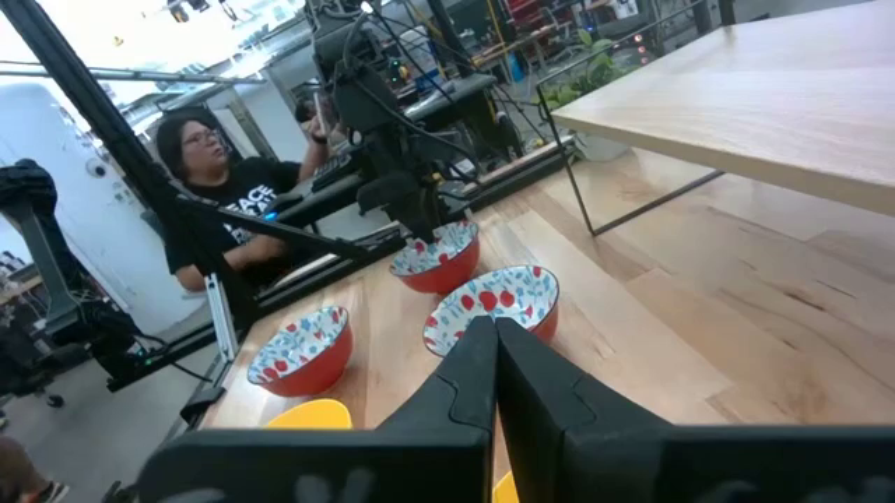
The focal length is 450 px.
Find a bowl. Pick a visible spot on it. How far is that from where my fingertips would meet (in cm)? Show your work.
Where the fingertips would meet: pixel (493, 331), depth ≈ 10.9 cm
Bowl: pixel (297, 370), depth ≈ 43.2 cm
Forward = object depth - fingertip depth = 43.2 - 10.9 = 32.3 cm
Right of the fingertips ≈ -15.5 cm
Down from the fingertips ≈ 9.3 cm
Straight-line distance = √(forward² + right² + down²) = √(32.3² + (-15.5)² + 9.3²) = 37.0 cm
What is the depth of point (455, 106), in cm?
117.7
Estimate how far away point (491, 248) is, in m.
0.610
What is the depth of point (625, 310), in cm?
38.3
